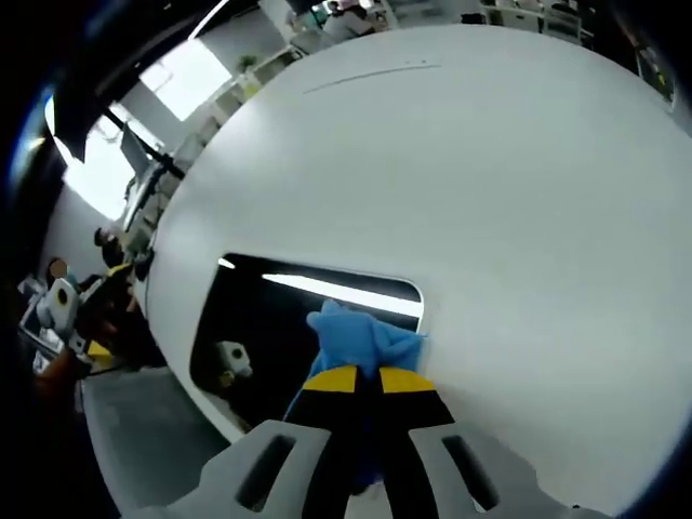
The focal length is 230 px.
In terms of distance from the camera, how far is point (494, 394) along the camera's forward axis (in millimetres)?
98

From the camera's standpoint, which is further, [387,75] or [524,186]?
[387,75]

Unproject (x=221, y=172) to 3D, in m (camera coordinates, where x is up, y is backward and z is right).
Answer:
(0.187, -0.373, -0.278)

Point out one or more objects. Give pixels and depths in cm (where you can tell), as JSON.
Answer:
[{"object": "mirror", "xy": [270, 324]}, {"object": "cloth", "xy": [362, 337], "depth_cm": 11.0}]

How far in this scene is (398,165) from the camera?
19.2 cm

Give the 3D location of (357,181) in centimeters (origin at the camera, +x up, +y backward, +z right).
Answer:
(7.8, -20.3, -0.1)

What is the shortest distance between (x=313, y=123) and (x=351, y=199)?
0.198m

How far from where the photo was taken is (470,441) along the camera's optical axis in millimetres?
46

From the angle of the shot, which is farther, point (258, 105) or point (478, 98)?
point (258, 105)

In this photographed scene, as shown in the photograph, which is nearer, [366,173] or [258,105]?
[366,173]

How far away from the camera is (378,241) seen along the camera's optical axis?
0.167 meters

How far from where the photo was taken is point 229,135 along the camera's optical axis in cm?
49.2

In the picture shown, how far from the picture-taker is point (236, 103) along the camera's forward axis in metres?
3.274

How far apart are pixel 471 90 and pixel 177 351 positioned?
1.730ft

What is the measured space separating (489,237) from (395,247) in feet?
0.221

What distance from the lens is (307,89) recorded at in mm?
405

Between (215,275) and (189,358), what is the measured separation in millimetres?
112

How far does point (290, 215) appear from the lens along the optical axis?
0.719ft
